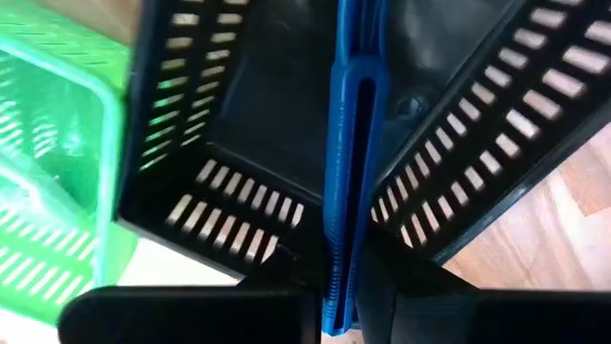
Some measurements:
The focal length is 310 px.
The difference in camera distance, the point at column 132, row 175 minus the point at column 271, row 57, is -2.2 centimetres.
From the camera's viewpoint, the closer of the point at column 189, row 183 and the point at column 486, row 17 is the point at column 486, row 17.
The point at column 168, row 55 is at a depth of 9.6 centimetres.
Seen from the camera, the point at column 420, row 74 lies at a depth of 12.8 centimetres.
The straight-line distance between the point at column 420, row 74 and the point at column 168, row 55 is 9.6 centimetres.
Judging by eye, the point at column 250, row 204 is 14.6 centimetres from the camera.
